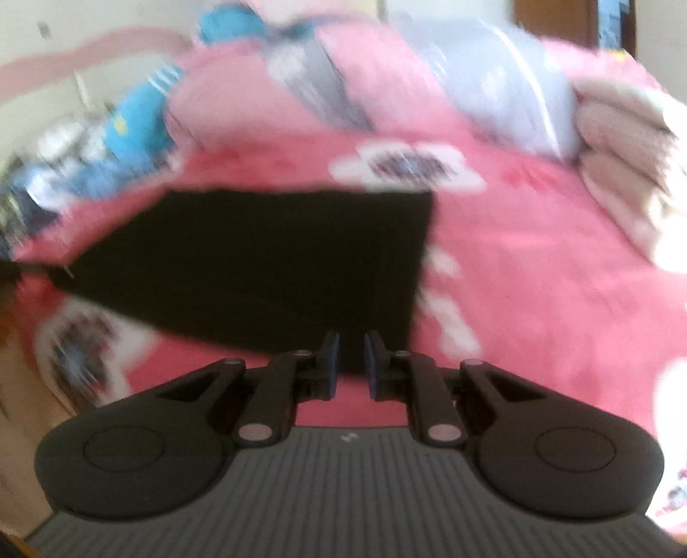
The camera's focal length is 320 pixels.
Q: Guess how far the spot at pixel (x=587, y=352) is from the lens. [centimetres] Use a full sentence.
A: The camera is separated from the spot at pixel (x=587, y=352) by 19.0 centimetres.
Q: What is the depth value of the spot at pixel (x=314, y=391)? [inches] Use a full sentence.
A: The spot at pixel (x=314, y=391) has a depth from the camera of 3.7 inches.
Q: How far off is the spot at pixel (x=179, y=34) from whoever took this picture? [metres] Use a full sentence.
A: From the lens, the spot at pixel (x=179, y=34) is about 1.317 metres away.
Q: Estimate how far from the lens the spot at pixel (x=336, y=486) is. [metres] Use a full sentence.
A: The depth of the spot at pixel (x=336, y=486) is 0.041 metres.
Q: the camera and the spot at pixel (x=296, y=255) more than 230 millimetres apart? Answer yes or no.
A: yes
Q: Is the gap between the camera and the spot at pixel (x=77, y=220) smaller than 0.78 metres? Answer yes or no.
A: yes
